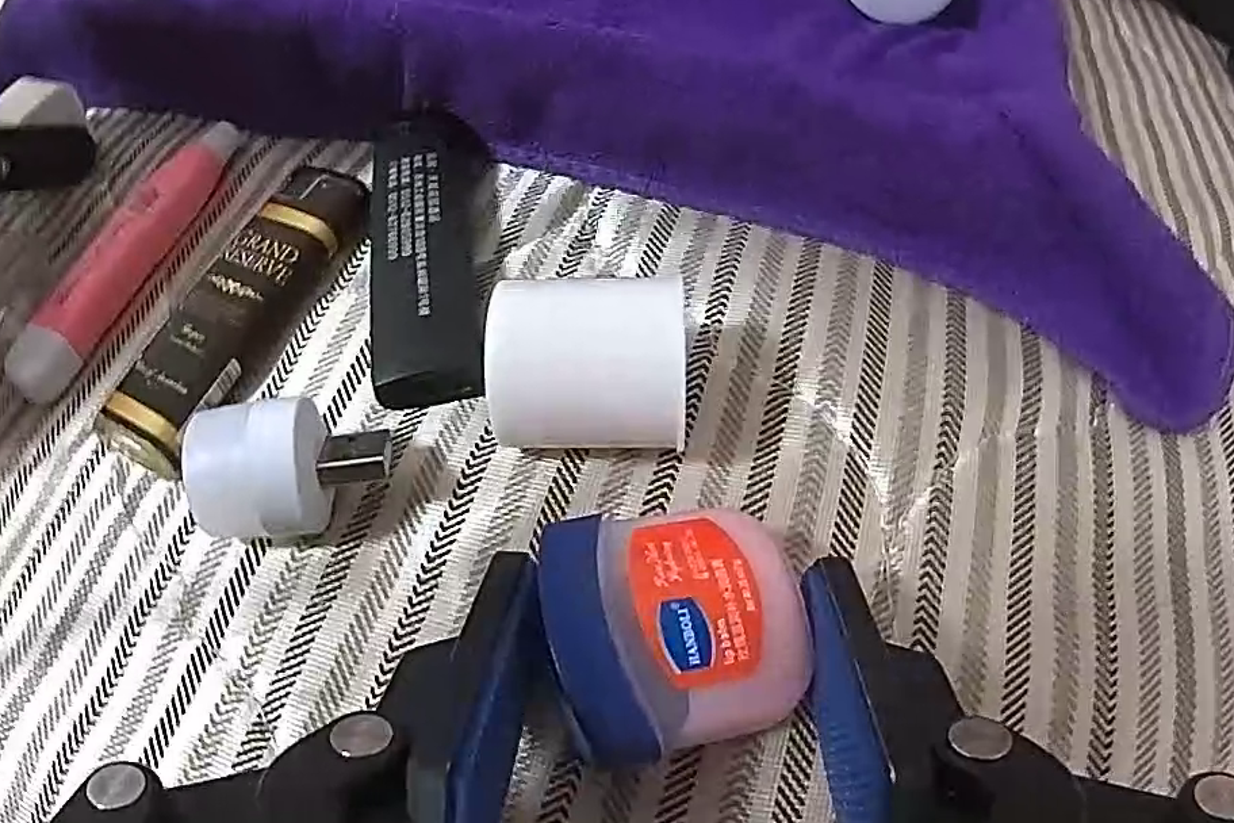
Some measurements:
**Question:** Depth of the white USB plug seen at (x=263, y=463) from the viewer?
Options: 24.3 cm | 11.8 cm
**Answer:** 11.8 cm

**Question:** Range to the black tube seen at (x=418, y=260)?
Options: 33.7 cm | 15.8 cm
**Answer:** 15.8 cm

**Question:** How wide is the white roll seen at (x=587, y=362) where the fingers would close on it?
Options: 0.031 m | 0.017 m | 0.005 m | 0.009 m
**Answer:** 0.031 m

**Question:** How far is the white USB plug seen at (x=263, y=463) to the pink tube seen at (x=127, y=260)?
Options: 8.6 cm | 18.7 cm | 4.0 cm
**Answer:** 8.6 cm

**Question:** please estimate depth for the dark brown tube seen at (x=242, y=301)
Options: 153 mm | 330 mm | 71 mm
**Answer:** 153 mm

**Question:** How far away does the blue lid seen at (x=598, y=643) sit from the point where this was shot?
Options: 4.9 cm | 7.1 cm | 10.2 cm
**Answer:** 10.2 cm

